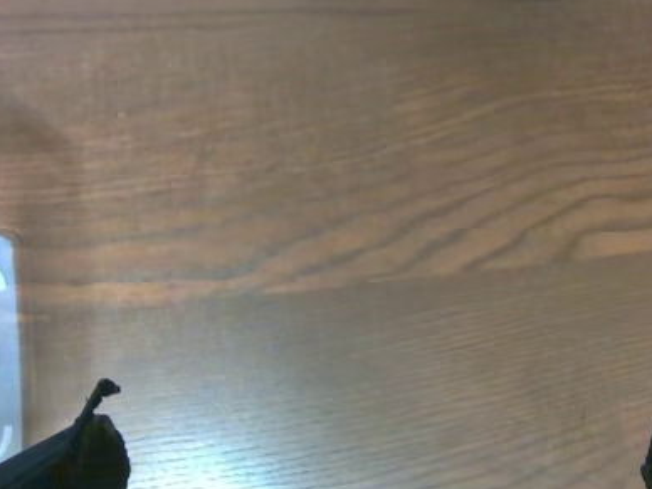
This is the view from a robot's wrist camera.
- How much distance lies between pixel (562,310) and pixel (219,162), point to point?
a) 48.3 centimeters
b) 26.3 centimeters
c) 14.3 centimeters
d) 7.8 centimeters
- b
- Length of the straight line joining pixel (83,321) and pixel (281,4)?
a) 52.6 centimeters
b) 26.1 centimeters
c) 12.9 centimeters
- b
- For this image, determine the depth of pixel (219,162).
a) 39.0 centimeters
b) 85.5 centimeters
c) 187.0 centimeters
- a
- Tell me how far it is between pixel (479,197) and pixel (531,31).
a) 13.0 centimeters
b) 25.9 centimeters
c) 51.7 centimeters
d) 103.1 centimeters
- a
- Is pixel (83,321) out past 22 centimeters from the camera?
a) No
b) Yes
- b
